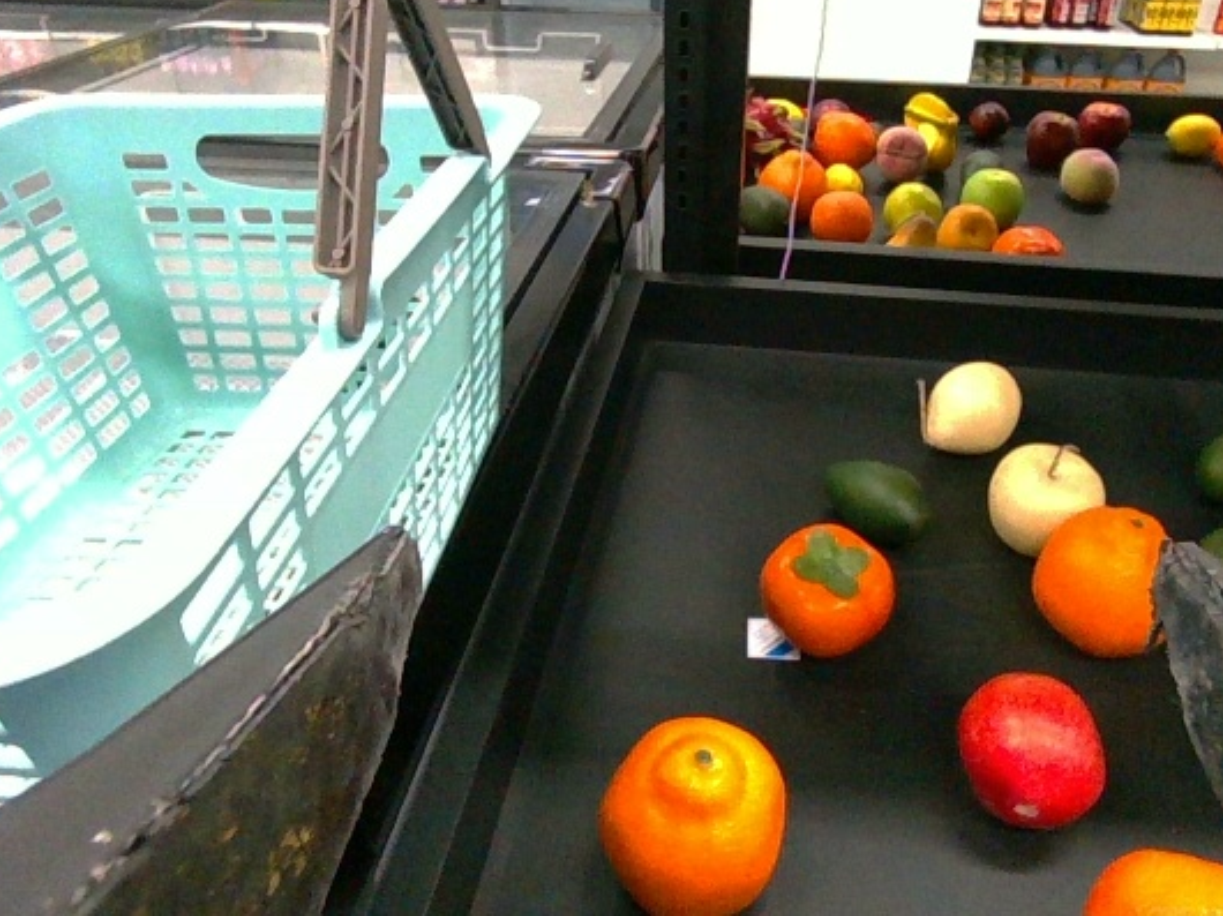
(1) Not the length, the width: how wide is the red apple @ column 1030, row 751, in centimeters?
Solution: 7.6 cm
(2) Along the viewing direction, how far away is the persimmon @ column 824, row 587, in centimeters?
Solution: 58.4 cm
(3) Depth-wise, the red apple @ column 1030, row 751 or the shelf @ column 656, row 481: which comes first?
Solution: the red apple
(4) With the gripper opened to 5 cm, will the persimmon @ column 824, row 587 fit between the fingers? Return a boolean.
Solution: false
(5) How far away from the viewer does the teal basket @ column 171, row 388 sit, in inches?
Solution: 21.4 in
